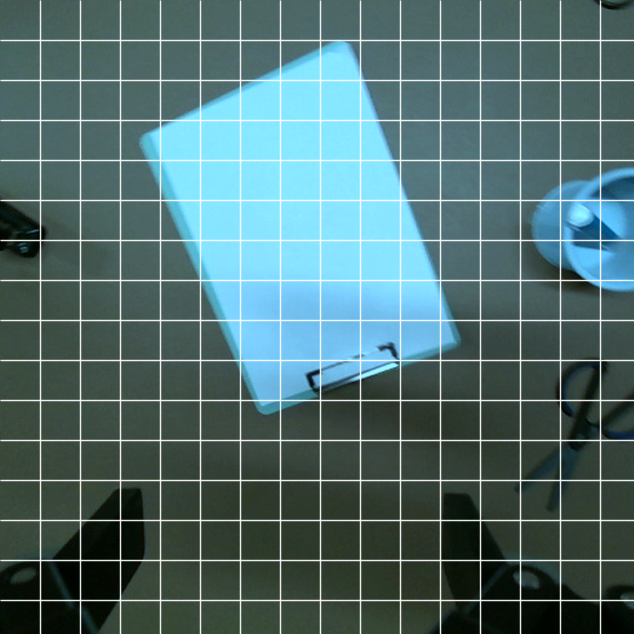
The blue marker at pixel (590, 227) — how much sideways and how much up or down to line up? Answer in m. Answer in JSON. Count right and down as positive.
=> {"right_m": 0.214, "down_m": -0.103}
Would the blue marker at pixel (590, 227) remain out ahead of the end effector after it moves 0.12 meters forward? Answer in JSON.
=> {"answer": true}
